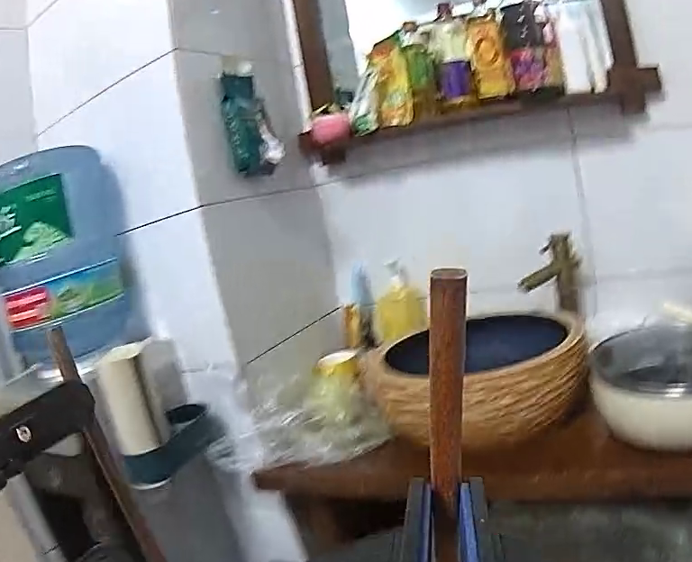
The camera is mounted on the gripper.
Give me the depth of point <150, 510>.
~93.0 centimeters
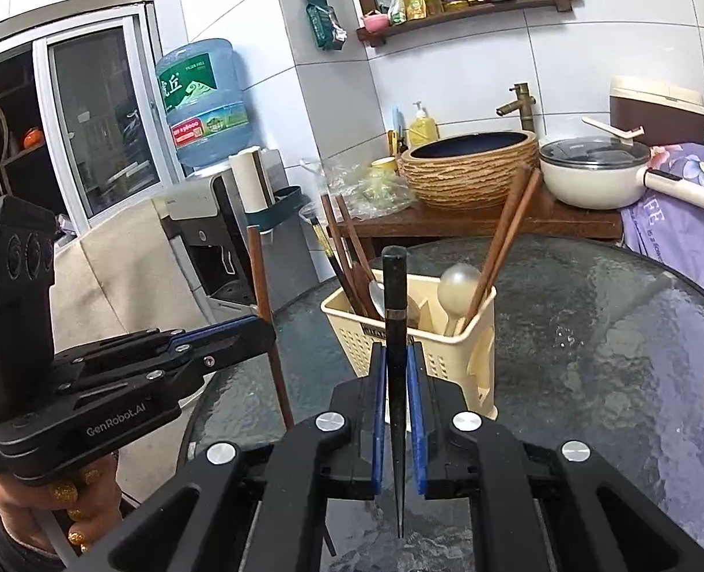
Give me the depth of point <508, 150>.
~71.5 centimeters
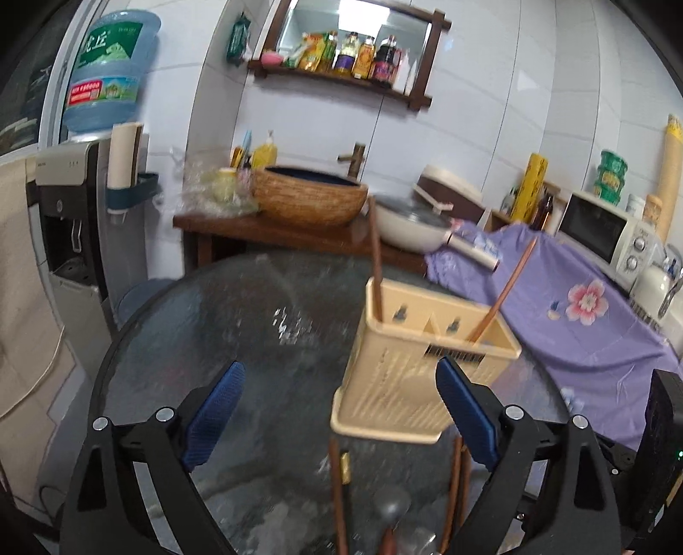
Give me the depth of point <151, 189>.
~57.3 centimeters
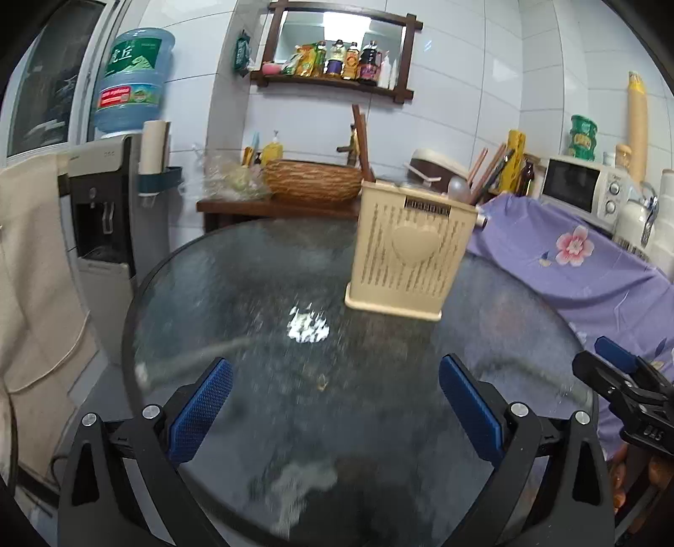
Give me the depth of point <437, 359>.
~26.3 centimeters
